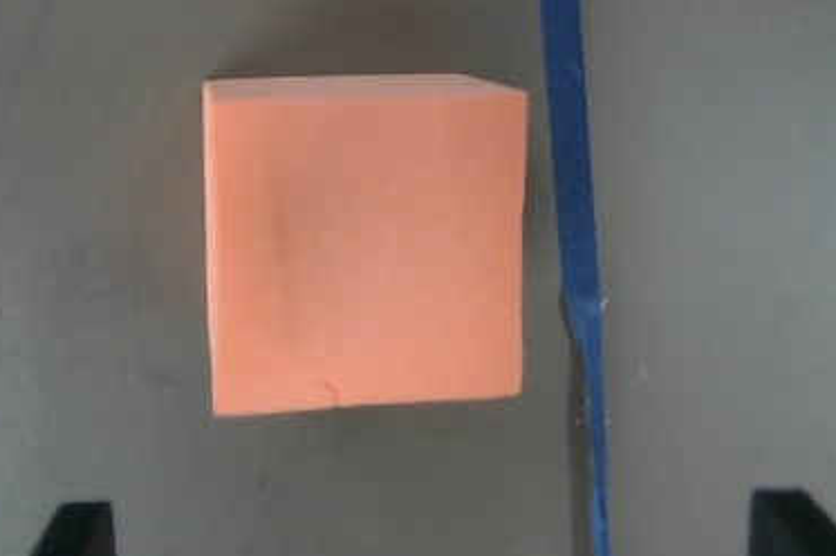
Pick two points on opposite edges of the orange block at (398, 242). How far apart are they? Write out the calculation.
Real size ~ 6.0 cm
Opposite edges: (206, 246), (520, 240)
Apparent size = sqrt((520 - 206)**2 + (246 - 240)**2) = 314 px
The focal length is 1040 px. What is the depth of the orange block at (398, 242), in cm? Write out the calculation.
Depth = focal length * real size / apparent size = 1040 * 6.0 / 314 = 19.9 cm
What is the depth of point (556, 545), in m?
0.274
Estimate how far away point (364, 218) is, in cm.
19.5
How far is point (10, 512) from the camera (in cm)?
25.5
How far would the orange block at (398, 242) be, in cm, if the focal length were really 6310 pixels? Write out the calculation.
Depth = focal length * real size / apparent size = 6310 * 6.0 / 314 = 120.6 cm
